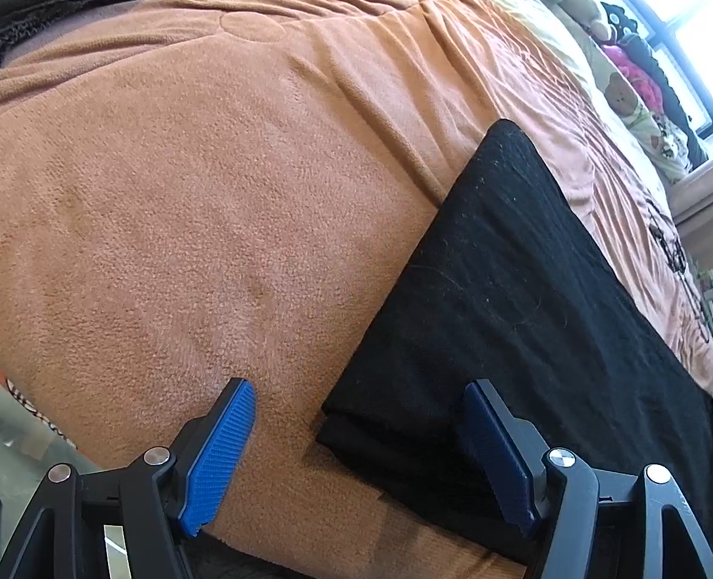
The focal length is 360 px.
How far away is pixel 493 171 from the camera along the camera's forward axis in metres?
0.23

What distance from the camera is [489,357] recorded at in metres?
0.15

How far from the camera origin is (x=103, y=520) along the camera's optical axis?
0.05 m

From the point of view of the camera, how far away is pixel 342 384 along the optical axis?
0.404ft

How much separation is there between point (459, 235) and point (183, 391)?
148mm

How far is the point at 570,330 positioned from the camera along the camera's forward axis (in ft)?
0.65

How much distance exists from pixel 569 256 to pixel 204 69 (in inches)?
11.05

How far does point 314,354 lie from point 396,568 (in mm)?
101

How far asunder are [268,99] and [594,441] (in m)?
0.28

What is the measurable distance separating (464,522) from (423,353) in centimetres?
8.1

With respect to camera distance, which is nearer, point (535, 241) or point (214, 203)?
point (214, 203)

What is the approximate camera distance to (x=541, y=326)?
0.614 ft

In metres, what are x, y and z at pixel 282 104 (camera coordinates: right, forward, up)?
(-0.045, 0.198, 0.112)

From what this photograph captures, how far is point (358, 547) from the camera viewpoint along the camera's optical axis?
118mm

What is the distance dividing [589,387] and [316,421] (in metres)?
0.17

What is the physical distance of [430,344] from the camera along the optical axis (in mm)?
140

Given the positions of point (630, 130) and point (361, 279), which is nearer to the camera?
point (361, 279)

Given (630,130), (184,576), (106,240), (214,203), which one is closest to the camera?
(184,576)

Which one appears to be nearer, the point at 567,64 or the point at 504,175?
the point at 504,175

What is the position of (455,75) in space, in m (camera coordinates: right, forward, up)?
(0.116, 0.364, 0.250)

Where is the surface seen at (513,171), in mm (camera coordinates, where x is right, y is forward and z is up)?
(117, 244, 88)

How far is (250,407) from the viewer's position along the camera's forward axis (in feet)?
0.37

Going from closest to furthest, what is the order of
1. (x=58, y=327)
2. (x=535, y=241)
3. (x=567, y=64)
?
(x=58, y=327) < (x=535, y=241) < (x=567, y=64)
